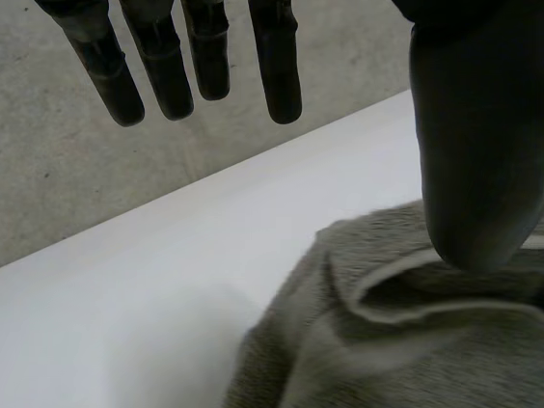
farthest of the surface at (x=256, y=226) and the surface at (x=202, y=205)	the surface at (x=202, y=205)
distant one of the surface at (x=284, y=160), the surface at (x=207, y=350)	the surface at (x=284, y=160)
the surface at (x=30, y=223) depth (from camera)	0.571 meters
estimated depth of the surface at (x=162, y=250)	0.501 meters
the surface at (x=24, y=153) distance to camera	0.549 meters
